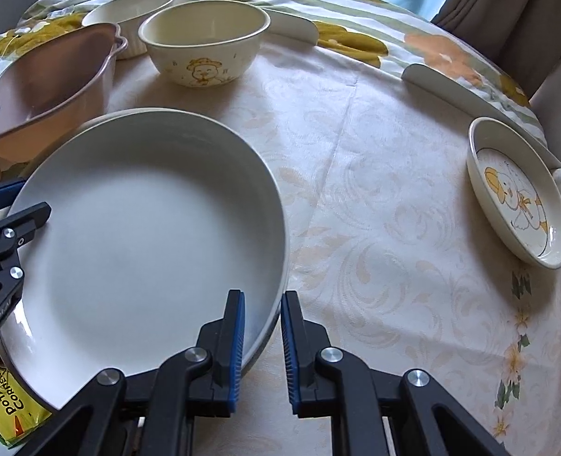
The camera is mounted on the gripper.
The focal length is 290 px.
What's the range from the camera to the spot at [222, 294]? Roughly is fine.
14 centimeters.
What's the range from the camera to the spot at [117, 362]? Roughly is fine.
12 centimeters.
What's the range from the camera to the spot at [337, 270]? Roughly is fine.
17 centimeters.
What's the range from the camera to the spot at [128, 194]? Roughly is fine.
16 centimeters.
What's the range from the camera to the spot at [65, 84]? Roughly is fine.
21 centimeters.
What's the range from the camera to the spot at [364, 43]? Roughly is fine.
63 centimeters.
